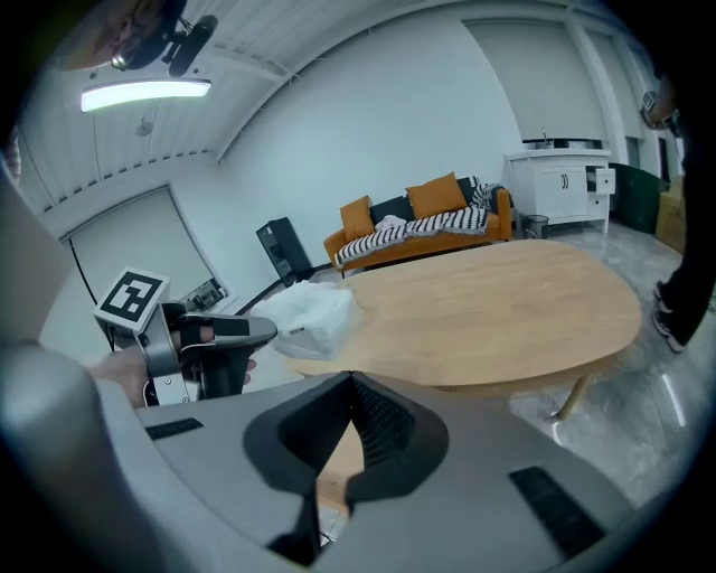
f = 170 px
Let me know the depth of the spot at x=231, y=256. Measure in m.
2.468 metres.
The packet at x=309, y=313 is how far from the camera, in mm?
196 millimetres.
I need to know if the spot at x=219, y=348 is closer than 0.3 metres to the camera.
Yes.
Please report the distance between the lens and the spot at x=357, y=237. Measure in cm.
188.6 centimetres.
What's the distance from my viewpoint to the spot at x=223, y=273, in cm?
236.0 centimetres.
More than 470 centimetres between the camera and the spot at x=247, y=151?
No.
